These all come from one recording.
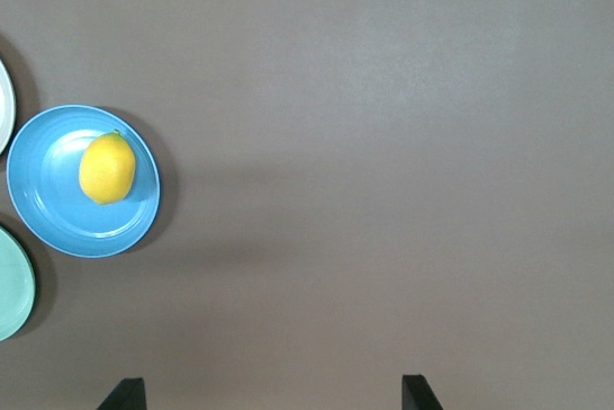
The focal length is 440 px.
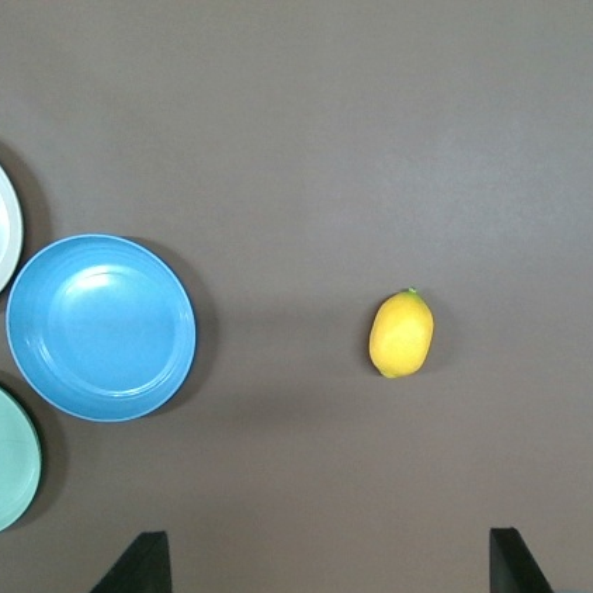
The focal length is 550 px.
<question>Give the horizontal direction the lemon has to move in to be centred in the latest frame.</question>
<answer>left</answer>
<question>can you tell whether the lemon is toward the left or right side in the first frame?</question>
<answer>left</answer>
